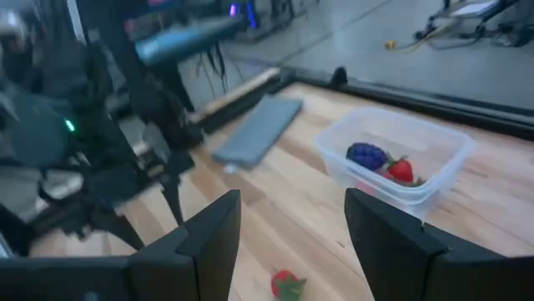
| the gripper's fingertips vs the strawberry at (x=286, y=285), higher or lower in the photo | higher |
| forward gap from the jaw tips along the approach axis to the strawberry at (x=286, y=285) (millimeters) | 138 |
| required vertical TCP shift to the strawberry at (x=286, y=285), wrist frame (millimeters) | 193 down |
